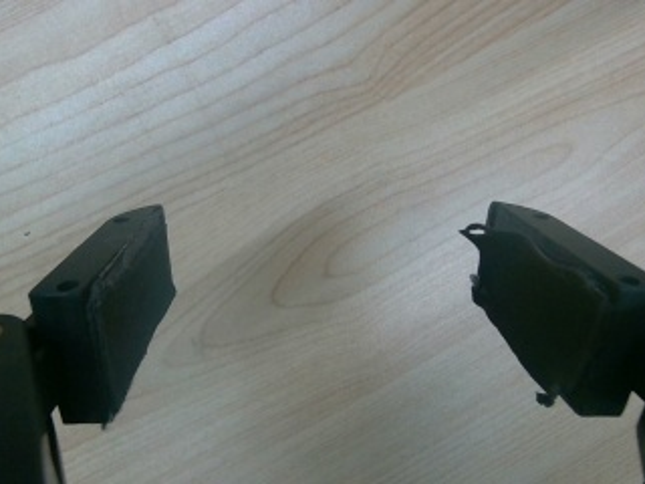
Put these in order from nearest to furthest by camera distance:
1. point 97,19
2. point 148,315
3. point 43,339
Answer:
point 43,339
point 148,315
point 97,19

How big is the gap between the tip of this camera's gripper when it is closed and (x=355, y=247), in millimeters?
57

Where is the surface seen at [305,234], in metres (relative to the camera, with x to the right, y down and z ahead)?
(-0.007, -0.003, 0.160)

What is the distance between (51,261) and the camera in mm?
151

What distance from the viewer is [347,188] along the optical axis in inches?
6.38

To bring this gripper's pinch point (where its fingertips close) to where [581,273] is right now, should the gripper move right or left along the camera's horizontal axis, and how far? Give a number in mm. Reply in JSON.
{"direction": "right", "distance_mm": 46}

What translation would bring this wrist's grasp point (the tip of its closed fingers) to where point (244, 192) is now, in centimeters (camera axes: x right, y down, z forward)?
(-2.7, -1.3, 5.0)

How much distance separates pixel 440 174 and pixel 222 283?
90mm

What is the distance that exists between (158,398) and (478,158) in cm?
14.8

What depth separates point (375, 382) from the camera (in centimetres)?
16.3

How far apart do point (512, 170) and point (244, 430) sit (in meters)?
0.139

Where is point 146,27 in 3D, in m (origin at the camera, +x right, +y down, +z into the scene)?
(-0.064, -0.078, 0.154)

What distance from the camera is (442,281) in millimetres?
166

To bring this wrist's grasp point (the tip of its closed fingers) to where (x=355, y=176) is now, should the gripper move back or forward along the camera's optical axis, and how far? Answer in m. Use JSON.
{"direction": "forward", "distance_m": 0.055}

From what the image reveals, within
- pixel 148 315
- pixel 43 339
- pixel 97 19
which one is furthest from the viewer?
pixel 97 19

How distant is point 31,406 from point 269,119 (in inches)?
4.94

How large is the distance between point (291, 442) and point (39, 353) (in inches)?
4.45

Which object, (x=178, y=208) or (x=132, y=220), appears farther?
(x=178, y=208)

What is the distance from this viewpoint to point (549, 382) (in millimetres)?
87

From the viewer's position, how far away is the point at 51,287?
0.225ft

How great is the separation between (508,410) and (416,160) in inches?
3.95

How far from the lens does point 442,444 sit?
0.544ft

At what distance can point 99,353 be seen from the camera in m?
0.071

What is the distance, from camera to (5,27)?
5.87 inches

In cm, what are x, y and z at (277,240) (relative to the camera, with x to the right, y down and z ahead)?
(-1.7, 0.0, 15.9)

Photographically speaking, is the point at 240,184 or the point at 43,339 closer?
the point at 43,339

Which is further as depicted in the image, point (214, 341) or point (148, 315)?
point (214, 341)
